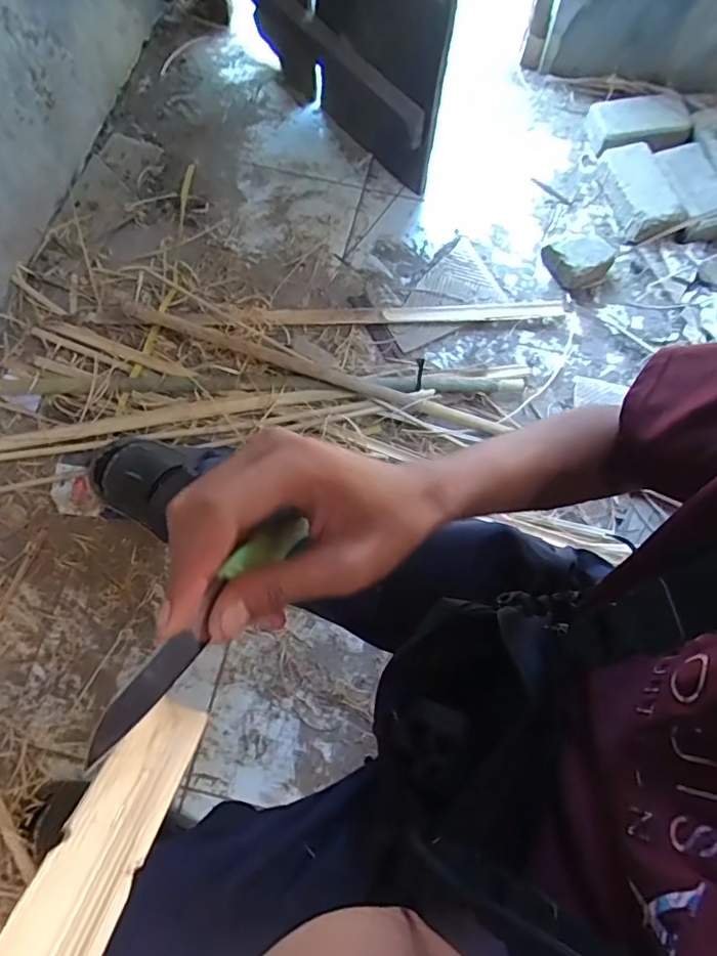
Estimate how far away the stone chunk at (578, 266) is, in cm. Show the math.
Edges: (540, 256), (616, 256)
Physical size ≈ 15.6 cm
Size in the image = 616 - 540 = 76 px
Focal length ≈ 570 px
Distance = focal length · physical size / size in the image = 570 · 15.6 / 76 = 117.0 cm
